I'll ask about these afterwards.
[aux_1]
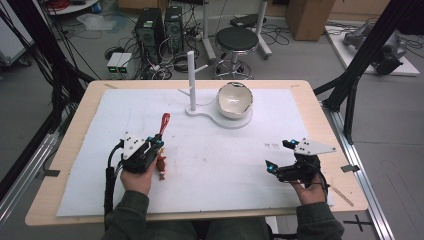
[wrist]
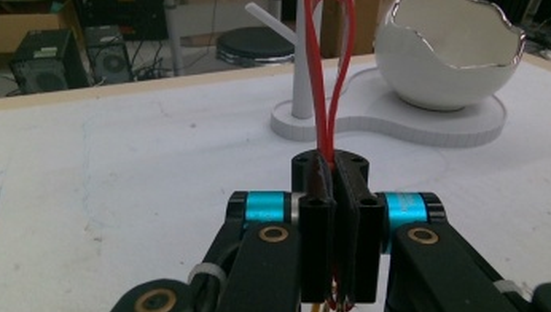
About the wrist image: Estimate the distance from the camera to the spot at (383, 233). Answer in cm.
8.0

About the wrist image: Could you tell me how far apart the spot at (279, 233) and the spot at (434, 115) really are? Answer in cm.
30.7

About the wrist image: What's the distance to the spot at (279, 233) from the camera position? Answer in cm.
7.2

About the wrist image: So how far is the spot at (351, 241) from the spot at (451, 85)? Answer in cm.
27.1

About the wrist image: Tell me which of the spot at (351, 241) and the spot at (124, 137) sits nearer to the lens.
spot at (351, 241)

